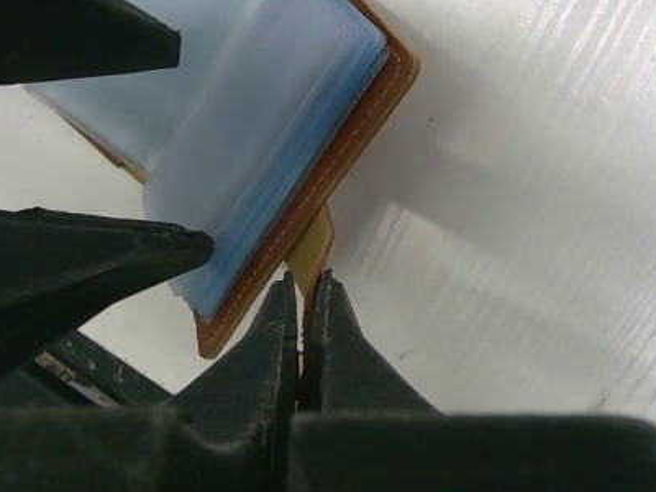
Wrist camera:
> I want to know how far the spot at (51, 351) is from the camera.
[a] 6.1 inches [b] 11.2 inches
b
> How far away does the spot at (207, 236) sit from the point where this was shot?
[a] 3.8 inches [b] 2.1 inches [c] 6.9 inches [d] 1.2 inches
c
> What's farther from the viewpoint: the spot at (346, 233) or the spot at (133, 25)?
[a] the spot at (346, 233) [b] the spot at (133, 25)
a
> Tell me the distance from the camera to the spot at (515, 102).
[a] 3.4 inches [b] 11.0 inches [c] 5.1 inches [d] 7.5 inches
d
